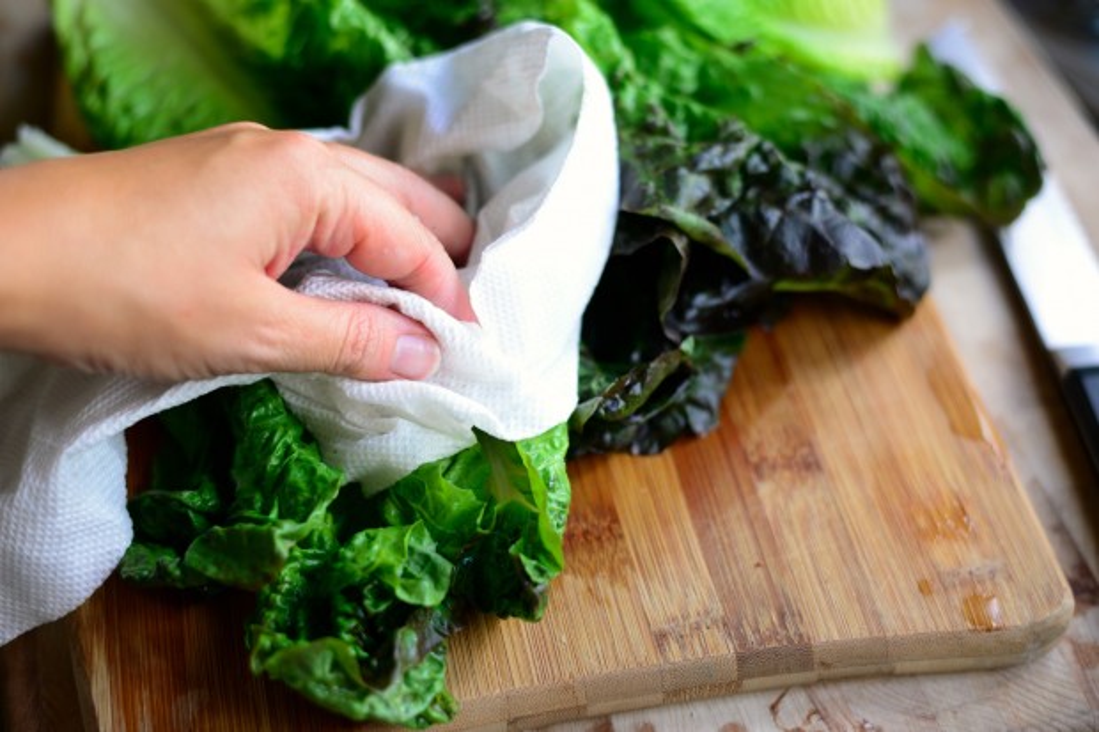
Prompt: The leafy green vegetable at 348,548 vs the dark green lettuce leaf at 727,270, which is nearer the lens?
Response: The leafy green vegetable is nearer the lens.

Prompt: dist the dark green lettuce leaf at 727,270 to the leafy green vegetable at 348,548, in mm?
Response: Roughly 191 millimeters.

